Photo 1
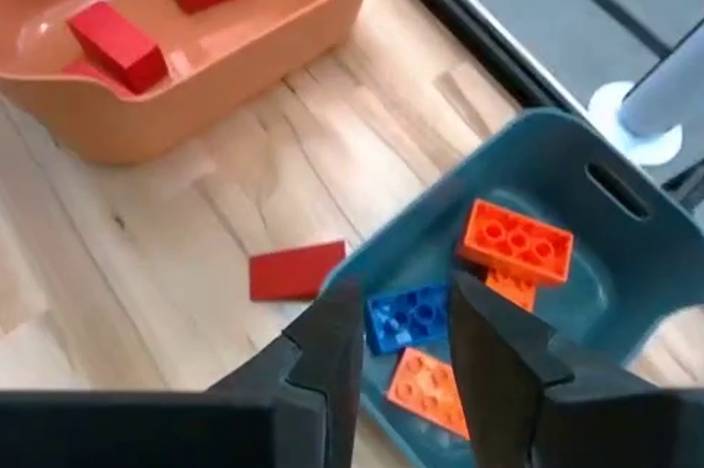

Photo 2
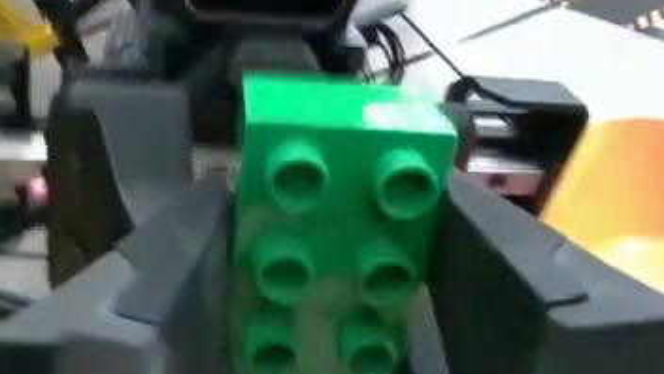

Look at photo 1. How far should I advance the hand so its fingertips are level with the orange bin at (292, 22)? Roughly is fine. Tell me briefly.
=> Approx. 0.22 m.
